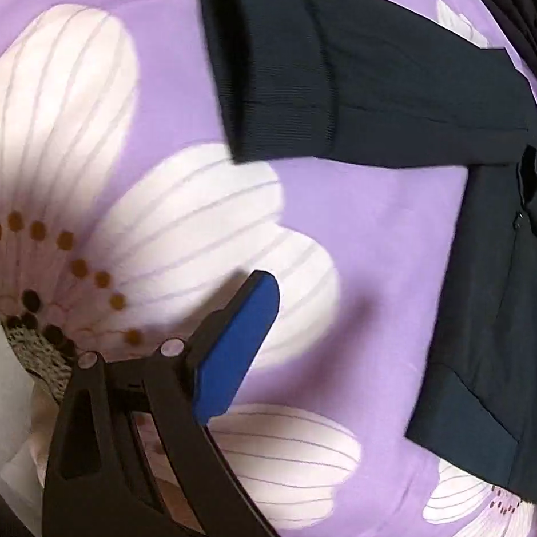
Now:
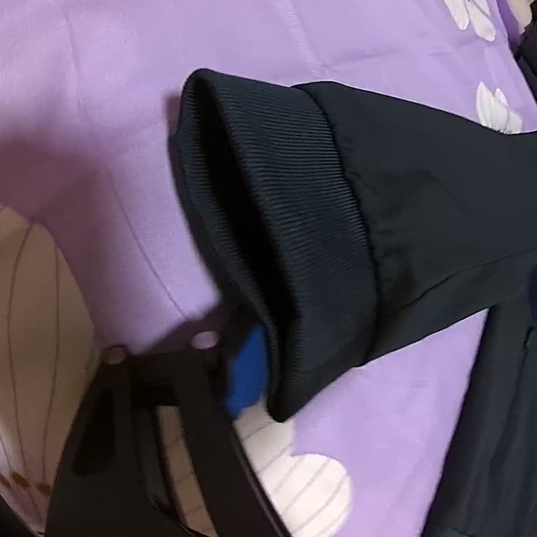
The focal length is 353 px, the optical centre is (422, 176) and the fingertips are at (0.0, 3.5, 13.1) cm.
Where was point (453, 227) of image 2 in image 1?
[418, 82]
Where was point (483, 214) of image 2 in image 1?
[448, 84]
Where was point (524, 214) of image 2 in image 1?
[493, 101]
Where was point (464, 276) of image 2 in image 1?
[430, 123]
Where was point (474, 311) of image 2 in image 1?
[449, 161]
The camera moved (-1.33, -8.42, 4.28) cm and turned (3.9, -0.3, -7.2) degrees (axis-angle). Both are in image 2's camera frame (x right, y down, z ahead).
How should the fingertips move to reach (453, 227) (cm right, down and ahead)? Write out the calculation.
Match in image 1: (418, 82)
Lens distortion: small
With the camera's turn undone = (418, 82) rotated by (-3.9, 0.3, 7.2) degrees = (430, 108)
Parallax in y = 108 - 227 = -119 px
Pixels from centre = 108 - 176 = -68 px
Depth = (focal length * move down - pixels from centre * move ahead) / parallax = (353 * (-8.42) - (-68) * 4.28) / (-119) = (-2972.26 - (-291.04)) / (-119) = -2681.22 / (-119) = 22.5 cm
Right of the camera = (x - centre x) * depth / focal length = (453 - 422) * 22.5 / 353 = 2.0 cm
Down from the camera = (y - centre y) * depth / focal length = (227 - 176) * 22.5 / 353 = 3.3 cm
Offset = (right, down, depth) - fingertips = (2.0, 3.3, 22.5) - (0.0, 3.5, 13.1) = (2.0, -0.2, 9.4) cm
Between the fingers? no
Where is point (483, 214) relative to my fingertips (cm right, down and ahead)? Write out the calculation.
Match in image 1: (448, 84)
Lens distortion: small
With the camera's turn undone = (448, 84) rotated by (-3.9, 0.3, 7.2) degrees = (459, 113)
Parallax in y = 113 - 214 = -101 px
Pixels from centre = 113 - 176 = -63 px
Depth = (focal length * move down - pixels from centre * move ahead) / parallax = (353 * (-8.42) - (-63) * 4.28) / (-101) = (-2972.26 - (-269.64)) / (-101) = -2702.62 / (-101) = 26.8 cm
Right of the camera = (x - centre x) * depth / focal length = (483 - 422) * 26.8 / 353 = 4.6 cm
Down from the camera = (y - centre y) * depth / focal length = (214 - 176) * 26.8 / 353 = 2.9 cm
Offset = (right, down, depth) - fingertips = (4.6, 2.9, 26.8) - (0.0, 3.5, 13.1) = (4.6, -0.6, 13.7) cm
Between the fingers? no
